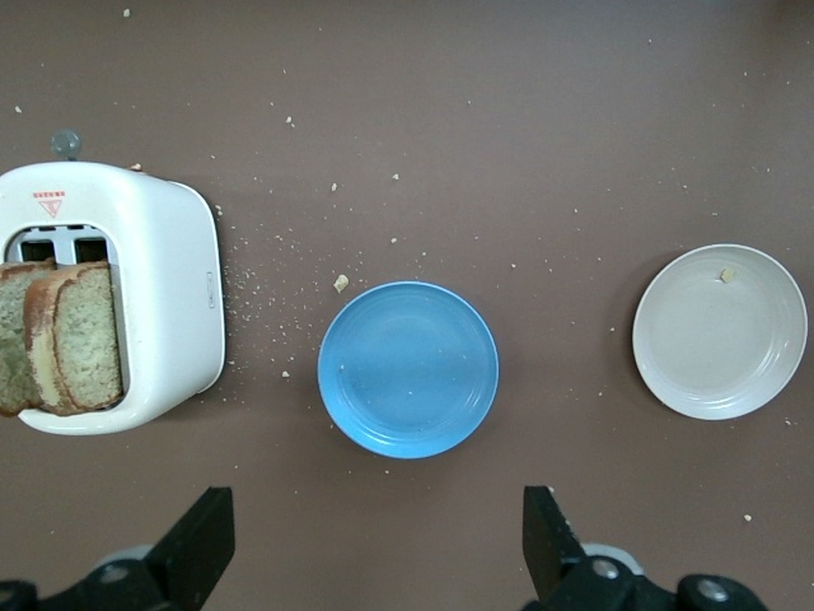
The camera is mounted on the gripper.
Of the bread slice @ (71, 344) and the plate @ (408, 353), which is farther away from the fingertips on the gripper? Format: JSON
Answer: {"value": "plate"}
hey, quick one: if someone slid the white toaster over to the plate @ (408, 353), would it be getting closer to the camera or farther from it? Format: JSON
Answer: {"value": "farther"}
quick one: does the white toaster move right or left to get to the plate @ (408, 353)? Format: JSON
Answer: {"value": "right"}
